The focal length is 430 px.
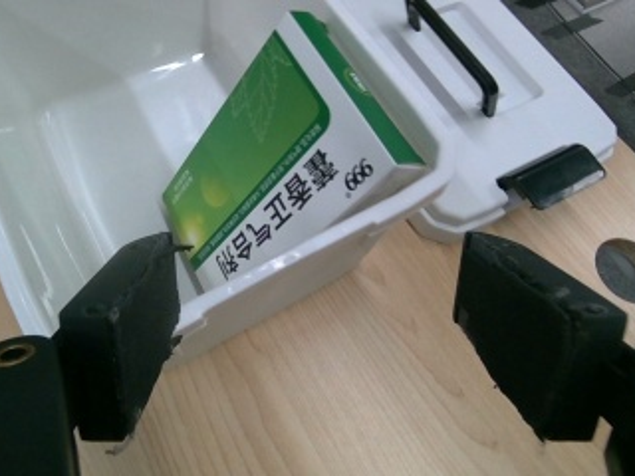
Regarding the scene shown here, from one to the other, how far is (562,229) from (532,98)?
4.01 inches

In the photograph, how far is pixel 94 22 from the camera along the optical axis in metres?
0.276

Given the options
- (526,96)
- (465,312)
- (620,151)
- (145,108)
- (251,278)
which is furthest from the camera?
(620,151)

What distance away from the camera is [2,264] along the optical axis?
143mm

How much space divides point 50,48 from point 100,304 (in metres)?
0.283

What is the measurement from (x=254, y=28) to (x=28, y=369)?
278 millimetres

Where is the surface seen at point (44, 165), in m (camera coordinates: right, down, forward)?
(-0.185, -0.049, 0.278)

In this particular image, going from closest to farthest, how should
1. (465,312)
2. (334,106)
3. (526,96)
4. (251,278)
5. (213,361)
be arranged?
(465,312) < (251,278) < (334,106) < (213,361) < (526,96)

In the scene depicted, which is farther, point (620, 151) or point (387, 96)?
point (620, 151)

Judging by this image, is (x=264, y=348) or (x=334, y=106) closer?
(x=334, y=106)

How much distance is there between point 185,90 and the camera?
327 millimetres

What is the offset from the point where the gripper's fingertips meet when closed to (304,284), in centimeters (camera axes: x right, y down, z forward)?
(-0.7, 1.9, 12.5)

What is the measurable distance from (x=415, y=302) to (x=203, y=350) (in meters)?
0.140

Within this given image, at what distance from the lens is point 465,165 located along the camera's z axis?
0.305 m

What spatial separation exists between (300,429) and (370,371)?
5.4 cm

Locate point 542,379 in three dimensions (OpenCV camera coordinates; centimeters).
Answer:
(3.7, 2.4, 7.4)

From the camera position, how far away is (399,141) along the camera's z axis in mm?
187

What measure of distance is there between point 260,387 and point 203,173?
0.131m

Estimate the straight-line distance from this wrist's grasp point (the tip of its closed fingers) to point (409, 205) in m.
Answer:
0.071

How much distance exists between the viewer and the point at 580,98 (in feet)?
1.134

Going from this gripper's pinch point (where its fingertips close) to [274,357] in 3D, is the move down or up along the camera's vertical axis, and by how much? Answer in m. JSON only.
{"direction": "down", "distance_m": 0.067}

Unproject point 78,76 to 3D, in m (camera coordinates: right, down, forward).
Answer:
(-0.173, -0.117, 0.297)

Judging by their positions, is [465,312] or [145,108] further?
[145,108]

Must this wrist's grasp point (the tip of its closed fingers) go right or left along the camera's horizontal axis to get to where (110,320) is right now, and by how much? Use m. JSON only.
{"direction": "left", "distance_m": 0.032}

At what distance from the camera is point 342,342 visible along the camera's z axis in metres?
0.274

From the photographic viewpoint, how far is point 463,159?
0.306 meters

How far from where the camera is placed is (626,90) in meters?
1.306
